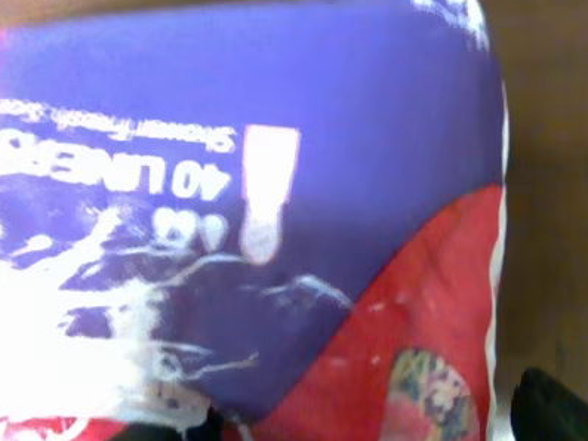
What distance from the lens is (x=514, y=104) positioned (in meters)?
0.095

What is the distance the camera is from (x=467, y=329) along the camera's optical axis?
0.243 ft

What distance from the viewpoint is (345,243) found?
3.06 inches

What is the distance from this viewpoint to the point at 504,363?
9.9cm

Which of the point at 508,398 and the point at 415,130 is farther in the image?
the point at 508,398

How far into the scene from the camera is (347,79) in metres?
0.082

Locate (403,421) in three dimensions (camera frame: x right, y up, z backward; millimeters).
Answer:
(17, -31, -73)

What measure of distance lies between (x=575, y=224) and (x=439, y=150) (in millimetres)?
38

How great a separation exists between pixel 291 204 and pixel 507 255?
5.0cm

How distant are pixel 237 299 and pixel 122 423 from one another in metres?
0.027

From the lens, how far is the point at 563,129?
9.1 cm

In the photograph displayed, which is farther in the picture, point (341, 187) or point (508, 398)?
point (508, 398)

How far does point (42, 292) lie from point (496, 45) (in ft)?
0.322

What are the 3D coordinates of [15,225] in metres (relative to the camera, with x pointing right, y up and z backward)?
(-0.047, -0.001, -0.091)

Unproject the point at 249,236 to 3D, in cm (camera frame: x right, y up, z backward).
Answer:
(-0.7, -0.3, -8.1)

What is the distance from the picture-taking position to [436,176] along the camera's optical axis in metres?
0.077

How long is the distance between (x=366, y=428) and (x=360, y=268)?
0.025 metres

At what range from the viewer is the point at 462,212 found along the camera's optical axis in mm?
77

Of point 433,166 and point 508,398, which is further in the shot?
point 508,398

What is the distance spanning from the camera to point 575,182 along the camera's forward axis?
91mm
